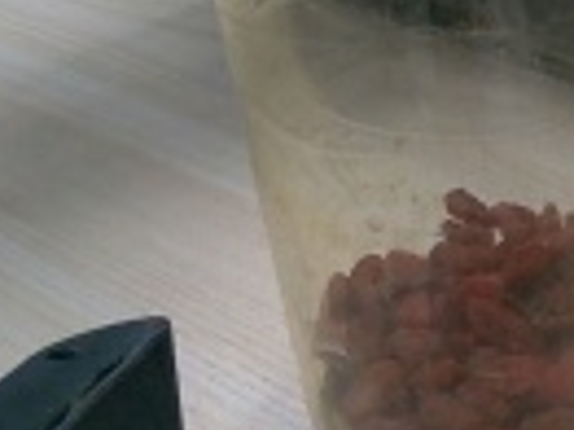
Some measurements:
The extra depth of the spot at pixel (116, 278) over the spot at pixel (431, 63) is 117 mm.
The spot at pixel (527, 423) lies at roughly 141 mm from the camera.
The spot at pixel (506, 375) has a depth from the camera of 137 mm.
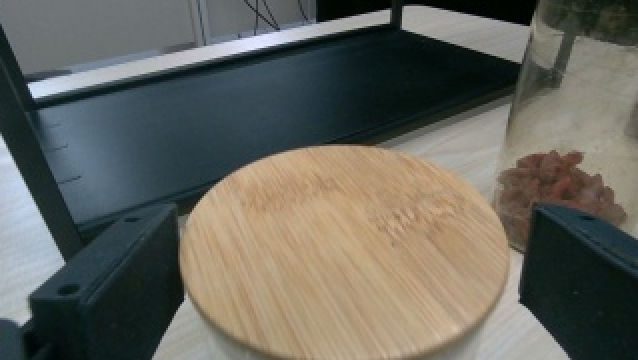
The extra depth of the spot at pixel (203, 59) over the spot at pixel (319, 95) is 118 mm.
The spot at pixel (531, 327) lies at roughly 172 mm from the camera.
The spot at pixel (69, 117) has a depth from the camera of 326 mm.
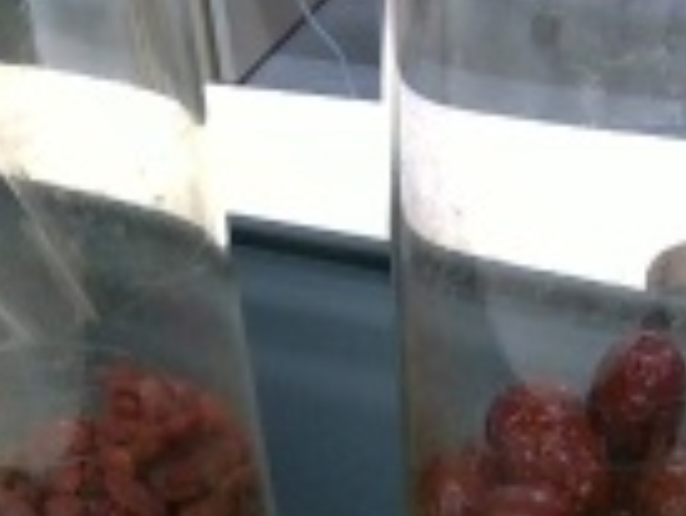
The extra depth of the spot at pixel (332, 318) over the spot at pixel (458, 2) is 169 mm.
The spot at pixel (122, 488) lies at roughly 193 mm from the camera.
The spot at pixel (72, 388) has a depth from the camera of 177 mm.
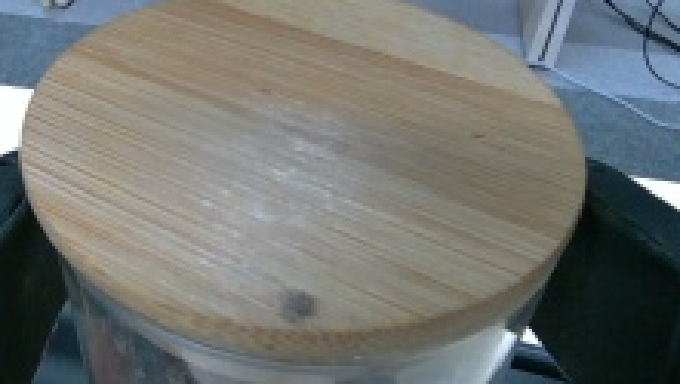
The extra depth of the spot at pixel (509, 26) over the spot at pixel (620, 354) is 1666 mm.
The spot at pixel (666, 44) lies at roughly 1717 mm from the camera.
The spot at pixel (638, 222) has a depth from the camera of 81 mm.
